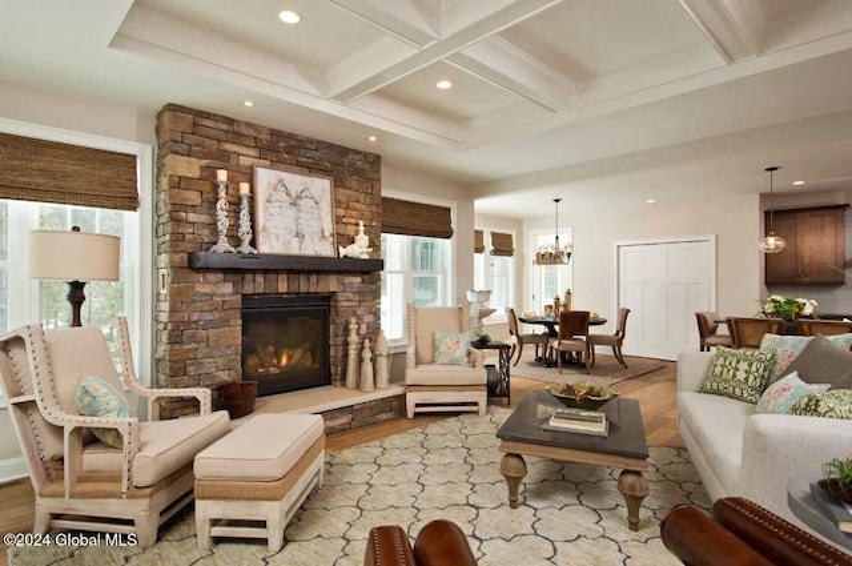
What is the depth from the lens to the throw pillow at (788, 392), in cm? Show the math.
Edges: (755, 412), (830, 385)
True size parallel to the image plane ≈ 39.7 cm
Size in the image = sqrt((830 - 755)^2 + (412 - 385)^2) = 80 px
Focal length ≈ 460 px
Distance from the camera = focal length * true size / size in the image = 460 * 39.7 / 80 = 228.3 cm
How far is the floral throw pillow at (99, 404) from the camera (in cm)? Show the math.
Edges: (110, 384), (94, 436)
True size parallel to the image plane ≈ 26.3 cm
Size in the image = sqrt((110 - 94)^2 + (436 - 384)^2) = 54 px
Distance from the camera = focal length * true size / size in the image = 460 * 26.3 / 54 = 224.0 cm
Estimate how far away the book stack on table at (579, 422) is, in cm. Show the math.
Edges: (545, 421), (608, 428)
True size parallel to the image plane ≈ 34.7 cm
Size in the image = sqrt((608 - 545)^2 + (428 - 421)^2) = 63 px
Distance from the camera = focal length * true size / size in the image = 460 * 34.7 / 63 = 253.4 cm
